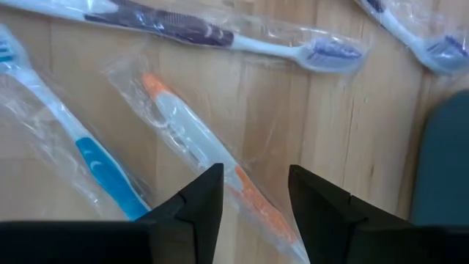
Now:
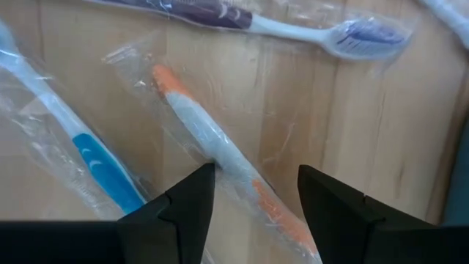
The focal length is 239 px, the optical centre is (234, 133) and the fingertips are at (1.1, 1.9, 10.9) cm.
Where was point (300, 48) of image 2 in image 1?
[277, 63]
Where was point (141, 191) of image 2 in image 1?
[137, 189]
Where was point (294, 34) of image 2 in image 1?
[270, 50]
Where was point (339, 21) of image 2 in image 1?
[307, 40]
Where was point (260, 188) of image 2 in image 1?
[246, 185]
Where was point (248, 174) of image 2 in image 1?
[235, 173]
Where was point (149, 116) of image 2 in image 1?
[143, 122]
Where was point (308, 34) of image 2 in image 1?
[283, 51]
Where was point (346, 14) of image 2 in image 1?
[312, 34]
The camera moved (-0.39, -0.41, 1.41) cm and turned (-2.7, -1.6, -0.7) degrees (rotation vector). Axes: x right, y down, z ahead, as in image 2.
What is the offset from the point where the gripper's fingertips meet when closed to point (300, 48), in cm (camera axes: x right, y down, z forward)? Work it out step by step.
Match in image 1: (277, 63)
Lens distortion: small, but the point shifts too little to triangulate reliably
Depth ≈ 10.6 cm
Right of the camera = (x - centre x) × depth / focal length = (300 - 234) × 10.6 / 239 = 2.9 cm
Down from the camera = (y - centre y) × depth / focal length = (48 - 133) × 10.6 / 239 = -3.8 cm
From the fingertips = (right, down, depth) - fingertips = (2.9, -3.8, 10.6) - (1.1, 1.9, 10.9) = (1.8, -5.7, -0.3) cm
Would the fingertips close on that exact spot? no
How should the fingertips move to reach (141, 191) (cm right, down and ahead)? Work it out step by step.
Match in image 1: (137, 189)
Lens distortion: small
With the camera's turn undone = (137, 189) rotated by (2.7, 1.6, 0.7) degrees = (145, 176)
Disparity in y = 176 - 191 = -15 px
Pixels from centre = 176 - 133 = 43 px
Depth = (focal length × move down - pixels from centre × move ahead) / disparity = (239 × (-0.41) - 43 × 1.41) / (-15) = (-97.99 - 60.63) / (-15) = -158.62 / (-15) = 10.6 cm
Right of the camera = (x - centre x) × depth / focal length = (141 - 234) × 10.6 / 239 = -4.1 cm
Down from the camera = (y - centre y) × depth / focal length = (191 - 133) × 10.6 / 239 = 2.6 cm
From the fingertips = (right, down, depth) - fingertips = (-4.1, 2.6, 10.6) - (1.1, 1.9, 10.9) = (-5.2, 0.7, -0.3) cm
Would the fingertips close on that exact spot? no
